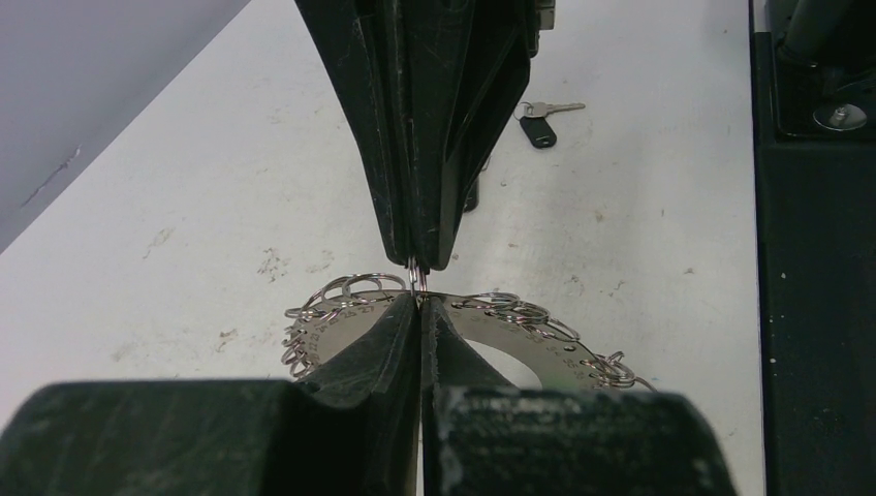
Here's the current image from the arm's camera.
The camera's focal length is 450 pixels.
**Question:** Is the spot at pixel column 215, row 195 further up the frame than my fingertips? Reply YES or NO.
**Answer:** YES.

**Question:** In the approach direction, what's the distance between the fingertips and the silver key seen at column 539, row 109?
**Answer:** The gripper's remaining advance to be level with the silver key seen at column 539, row 109 is 27.7 cm.

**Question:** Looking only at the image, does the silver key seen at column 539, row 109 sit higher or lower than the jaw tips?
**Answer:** In the image, the silver key seen at column 539, row 109 appears higher than the jaw tips.

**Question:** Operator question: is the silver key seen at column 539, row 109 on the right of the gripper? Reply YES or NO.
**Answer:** YES.

